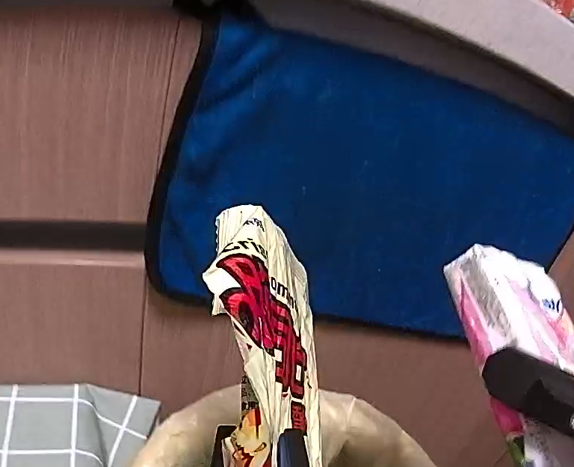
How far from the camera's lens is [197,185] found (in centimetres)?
26.4

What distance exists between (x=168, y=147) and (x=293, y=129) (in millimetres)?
73

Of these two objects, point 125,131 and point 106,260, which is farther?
point 106,260

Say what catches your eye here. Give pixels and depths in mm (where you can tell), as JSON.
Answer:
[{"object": "yellowish bag", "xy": [374, 435], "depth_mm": 313}, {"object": "crumpled snack bag", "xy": [273, 353]}, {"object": "blue towel", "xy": [368, 195], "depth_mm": 306}]

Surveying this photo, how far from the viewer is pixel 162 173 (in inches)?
9.95

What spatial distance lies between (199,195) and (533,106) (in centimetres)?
26.7

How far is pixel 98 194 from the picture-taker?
25.9 cm

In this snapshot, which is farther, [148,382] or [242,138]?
[148,382]

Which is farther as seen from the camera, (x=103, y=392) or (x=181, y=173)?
(x=103, y=392)

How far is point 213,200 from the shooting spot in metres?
0.27

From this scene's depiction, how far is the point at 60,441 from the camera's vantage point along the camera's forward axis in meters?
0.26

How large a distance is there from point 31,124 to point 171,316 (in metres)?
0.16

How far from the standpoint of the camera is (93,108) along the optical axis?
23.6 centimetres

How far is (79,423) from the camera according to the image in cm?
27.8

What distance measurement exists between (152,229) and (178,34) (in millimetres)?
115

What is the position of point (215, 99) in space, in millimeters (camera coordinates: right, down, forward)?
(-38, -75, 245)

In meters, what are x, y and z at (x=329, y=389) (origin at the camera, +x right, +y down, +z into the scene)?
(0.039, 0.137, 0.391)

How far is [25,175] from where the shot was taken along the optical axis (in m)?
0.24
